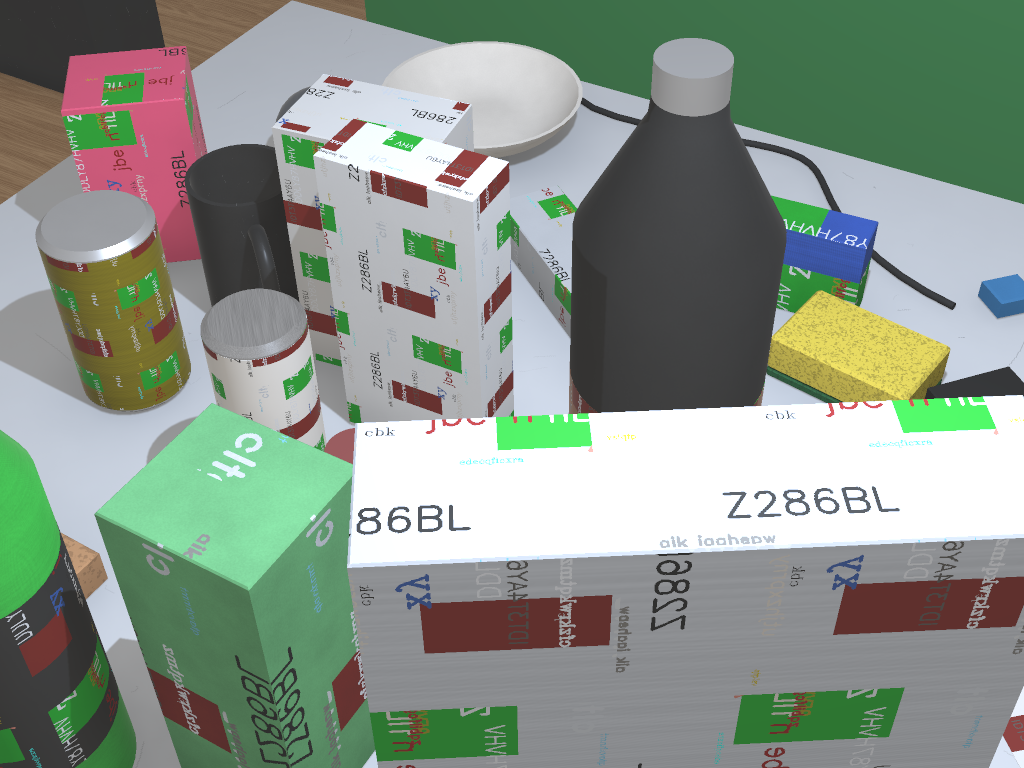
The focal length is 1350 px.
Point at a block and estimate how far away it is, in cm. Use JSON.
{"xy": [1003, 295], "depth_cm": 86.1}
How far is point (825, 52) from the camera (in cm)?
110.0
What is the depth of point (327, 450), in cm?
62.9
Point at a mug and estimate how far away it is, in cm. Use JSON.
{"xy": [242, 228], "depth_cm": 80.6}
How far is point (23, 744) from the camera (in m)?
0.57
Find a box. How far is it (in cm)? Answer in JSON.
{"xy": [418, 275], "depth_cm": 69.4}
